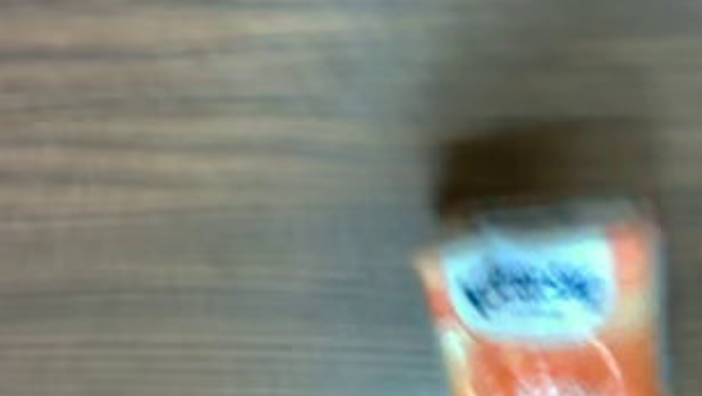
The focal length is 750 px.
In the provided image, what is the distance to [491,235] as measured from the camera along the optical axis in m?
0.157

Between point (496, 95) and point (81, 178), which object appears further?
point (81, 178)

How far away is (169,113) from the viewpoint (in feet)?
0.624

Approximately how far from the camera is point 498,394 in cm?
16.0

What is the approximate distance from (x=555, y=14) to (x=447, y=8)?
0.95 inches

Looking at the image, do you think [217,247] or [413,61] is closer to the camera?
[413,61]

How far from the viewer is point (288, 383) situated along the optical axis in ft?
0.679

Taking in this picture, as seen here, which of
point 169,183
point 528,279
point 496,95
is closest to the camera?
point 528,279

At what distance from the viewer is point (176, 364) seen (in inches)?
8.36

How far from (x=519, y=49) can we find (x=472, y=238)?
1.78 inches

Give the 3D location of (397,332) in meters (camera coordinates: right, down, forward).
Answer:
(0.013, 0.036, 0.196)

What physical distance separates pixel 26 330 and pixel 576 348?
0.501 feet

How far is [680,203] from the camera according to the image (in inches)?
6.74

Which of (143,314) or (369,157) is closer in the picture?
(369,157)

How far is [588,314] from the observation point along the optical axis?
0.499 feet

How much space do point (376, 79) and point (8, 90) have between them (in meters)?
0.093

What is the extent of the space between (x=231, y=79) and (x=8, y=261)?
83 mm

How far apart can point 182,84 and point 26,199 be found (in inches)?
2.17

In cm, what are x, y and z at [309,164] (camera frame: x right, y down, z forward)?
(-1.0, -0.8, 18.7)

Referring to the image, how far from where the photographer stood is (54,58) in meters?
0.192

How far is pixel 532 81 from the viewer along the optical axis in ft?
0.558

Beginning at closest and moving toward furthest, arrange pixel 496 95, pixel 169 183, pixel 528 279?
pixel 528 279
pixel 496 95
pixel 169 183

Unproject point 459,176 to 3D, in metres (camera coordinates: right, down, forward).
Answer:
(0.027, -0.005, 0.180)
